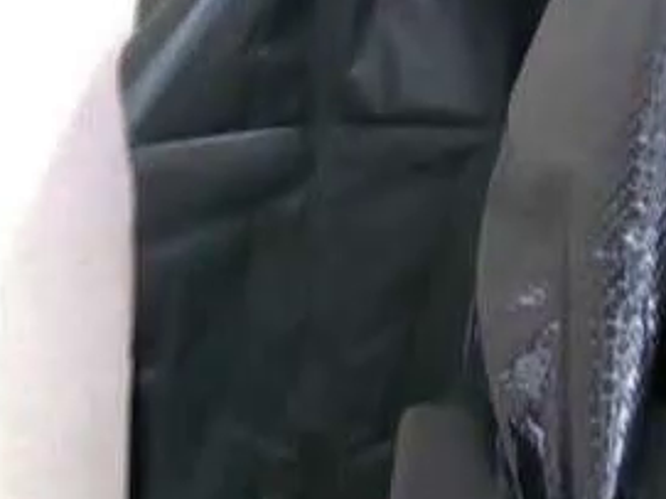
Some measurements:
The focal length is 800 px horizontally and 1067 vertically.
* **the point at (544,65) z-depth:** 4.8 inches
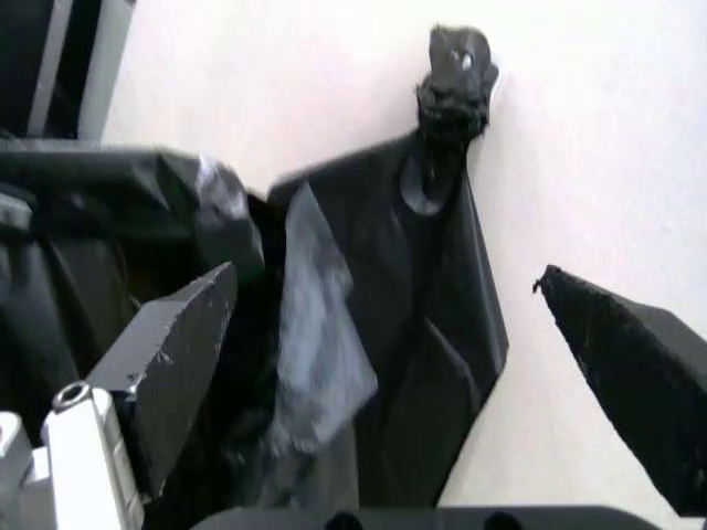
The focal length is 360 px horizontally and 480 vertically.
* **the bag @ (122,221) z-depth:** 7.8 inches
